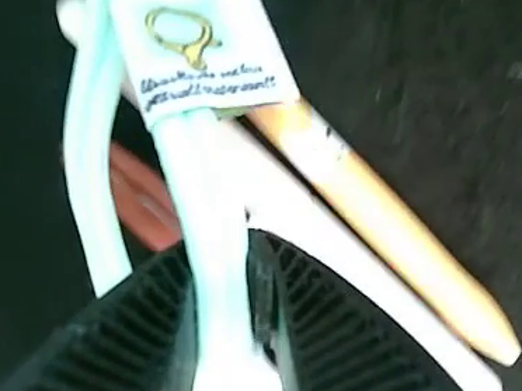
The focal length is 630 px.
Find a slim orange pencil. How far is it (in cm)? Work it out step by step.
Position in the image: (379, 220)
Edge pixels: (370, 247), (409, 209)
Apparent span = sqrt((409 - 370)^2 + (247 - 209)^2) = 54 px
Physical span ≈ 1.4 cm
Distance = focal length * physical span / apparent span = 630 * 1.4 / 54 = 16.3 cm
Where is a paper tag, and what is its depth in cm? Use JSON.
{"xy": [212, 59], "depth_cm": 12.4}
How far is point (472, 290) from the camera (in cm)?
16.2
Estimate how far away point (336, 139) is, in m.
0.157
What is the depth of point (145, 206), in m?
0.153
